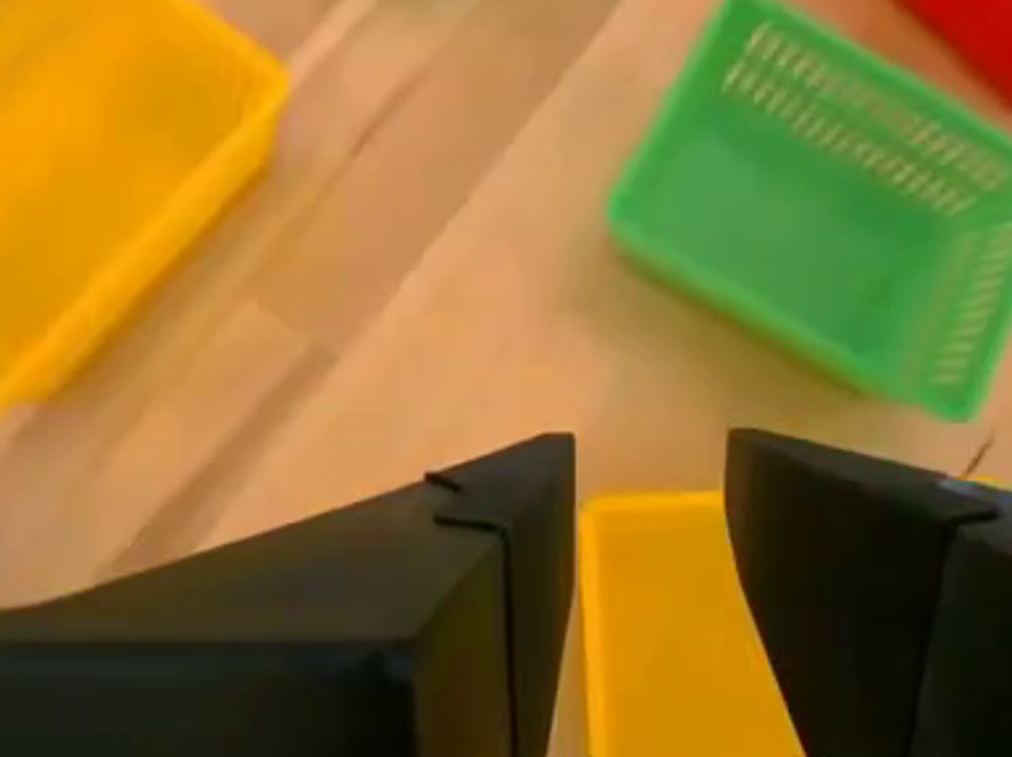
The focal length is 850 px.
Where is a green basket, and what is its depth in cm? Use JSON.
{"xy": [829, 203], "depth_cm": 36.9}
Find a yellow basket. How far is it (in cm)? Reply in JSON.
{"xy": [690, 721], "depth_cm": 32.1}
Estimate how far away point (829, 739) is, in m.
0.074
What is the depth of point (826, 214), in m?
0.368
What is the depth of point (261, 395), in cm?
31.8
